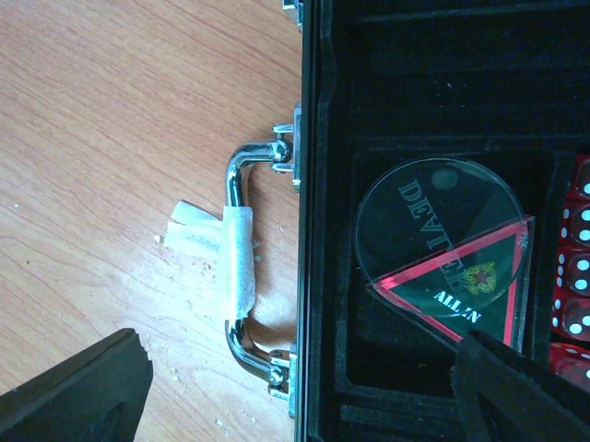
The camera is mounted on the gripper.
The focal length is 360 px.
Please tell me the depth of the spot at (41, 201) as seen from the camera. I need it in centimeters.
20.2 centimeters
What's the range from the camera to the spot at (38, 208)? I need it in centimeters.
20.3 centimeters
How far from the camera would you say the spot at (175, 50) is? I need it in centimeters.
17.5 centimeters
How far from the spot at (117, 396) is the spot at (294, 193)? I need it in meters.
0.109 meters
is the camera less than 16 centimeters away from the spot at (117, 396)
yes
